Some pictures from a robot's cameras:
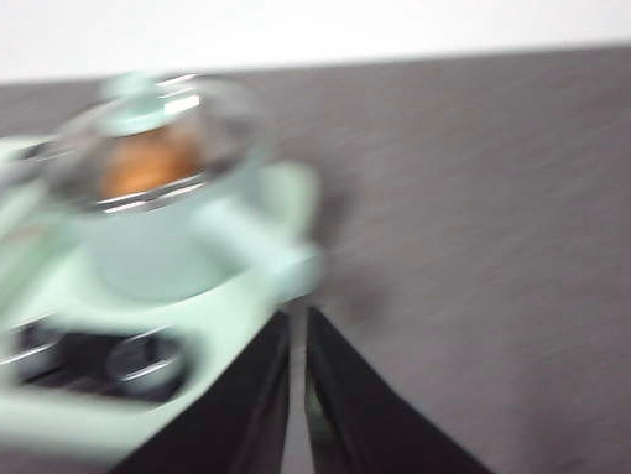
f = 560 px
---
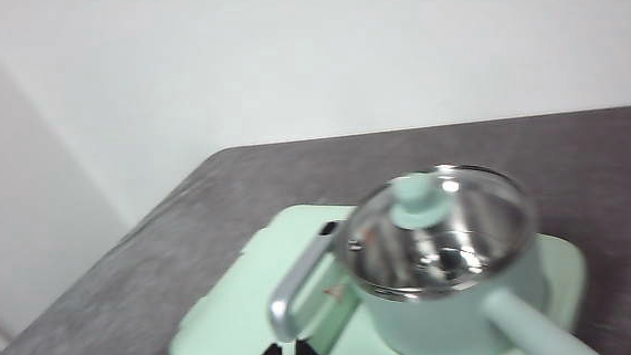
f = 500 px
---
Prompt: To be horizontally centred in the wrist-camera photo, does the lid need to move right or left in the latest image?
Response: Left.

